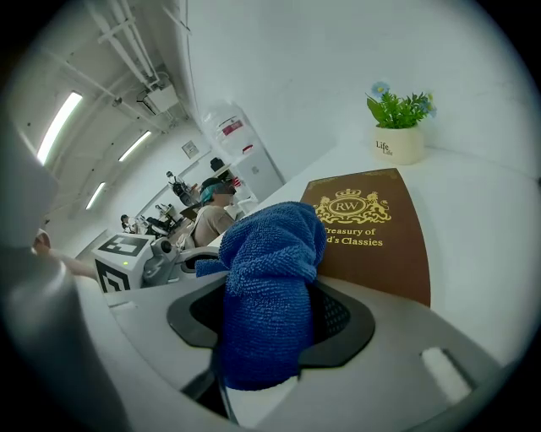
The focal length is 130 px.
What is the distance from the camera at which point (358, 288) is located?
2.61 inches

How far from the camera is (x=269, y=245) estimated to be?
77mm

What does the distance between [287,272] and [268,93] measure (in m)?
0.770

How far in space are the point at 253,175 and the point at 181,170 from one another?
4063 millimetres

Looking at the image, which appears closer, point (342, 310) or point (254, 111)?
point (342, 310)

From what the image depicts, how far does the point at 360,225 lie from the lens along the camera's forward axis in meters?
0.118

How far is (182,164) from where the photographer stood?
362.6 centimetres

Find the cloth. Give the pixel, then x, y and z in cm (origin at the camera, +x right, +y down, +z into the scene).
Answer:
(271, 278), at (0.0, 3.9, 6.8)

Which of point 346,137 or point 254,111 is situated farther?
point 254,111

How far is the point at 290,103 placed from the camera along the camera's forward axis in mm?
466

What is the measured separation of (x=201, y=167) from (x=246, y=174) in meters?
3.789

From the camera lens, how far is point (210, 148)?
379.1 centimetres

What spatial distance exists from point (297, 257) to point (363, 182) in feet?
0.517

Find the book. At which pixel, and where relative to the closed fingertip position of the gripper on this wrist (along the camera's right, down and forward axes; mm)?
(372, 227), offset (108, -36, 2)

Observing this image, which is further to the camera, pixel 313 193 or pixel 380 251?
pixel 313 193

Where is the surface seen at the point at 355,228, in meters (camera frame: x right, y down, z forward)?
(0.088, 0.018, 0.119)

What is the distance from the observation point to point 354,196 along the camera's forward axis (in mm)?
150

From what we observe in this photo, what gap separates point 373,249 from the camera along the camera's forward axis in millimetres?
95

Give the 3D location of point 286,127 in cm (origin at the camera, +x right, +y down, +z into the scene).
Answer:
(7.6, -44.5, 61.2)
